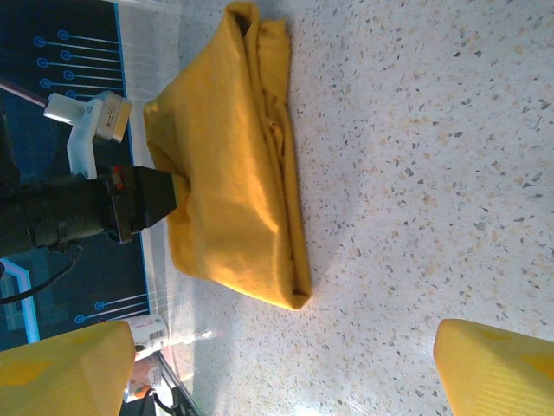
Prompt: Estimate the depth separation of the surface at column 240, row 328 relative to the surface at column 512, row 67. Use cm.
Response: 22.1 centimeters.

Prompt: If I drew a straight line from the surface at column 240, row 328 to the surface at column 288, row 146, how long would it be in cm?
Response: 20.4 centimeters.

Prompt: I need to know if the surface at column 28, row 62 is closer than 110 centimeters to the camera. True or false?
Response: True.

